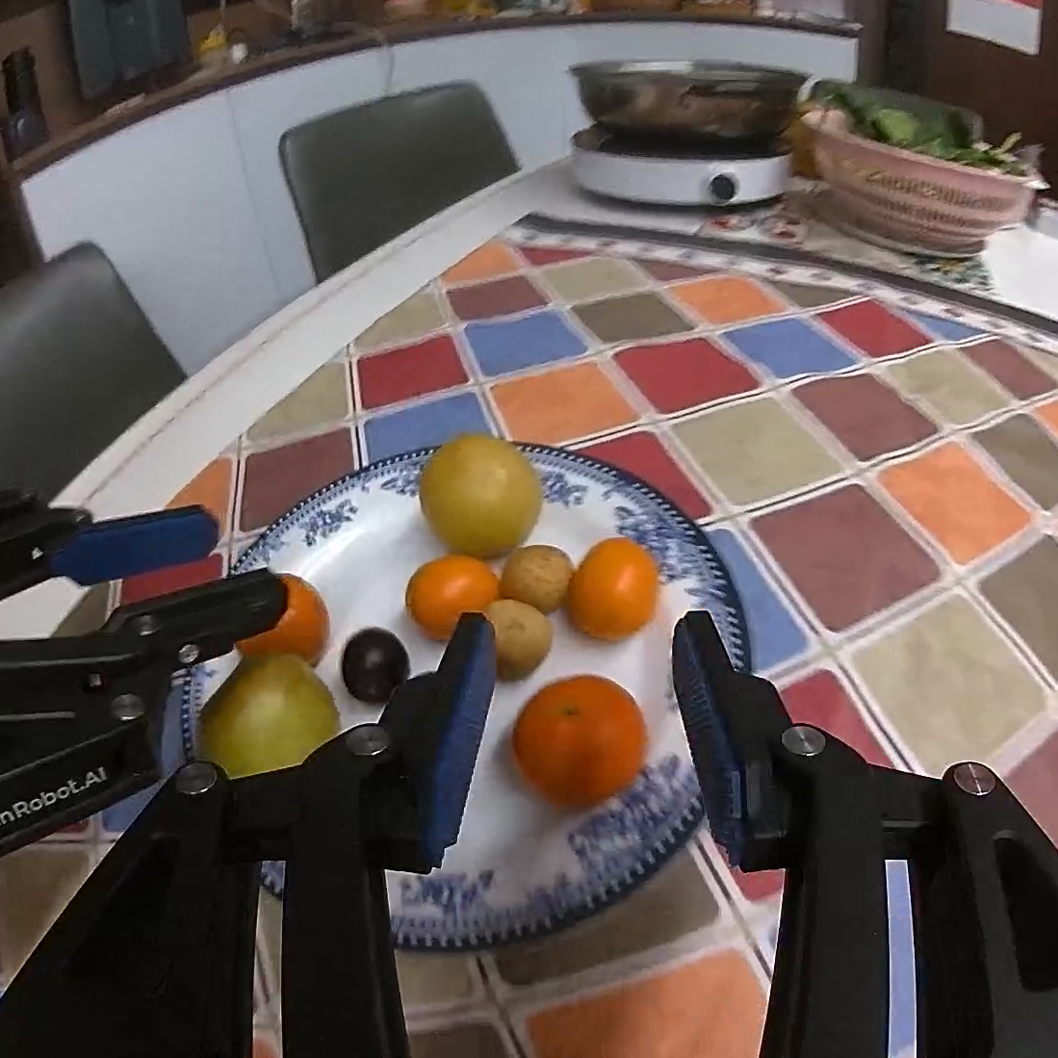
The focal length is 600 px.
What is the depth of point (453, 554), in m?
0.23
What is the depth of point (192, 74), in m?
0.85
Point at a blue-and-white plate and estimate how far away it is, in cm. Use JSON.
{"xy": [529, 868], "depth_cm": 14.3}
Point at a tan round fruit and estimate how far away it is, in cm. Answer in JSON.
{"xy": [534, 578], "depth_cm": 20.5}
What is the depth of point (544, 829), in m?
0.15
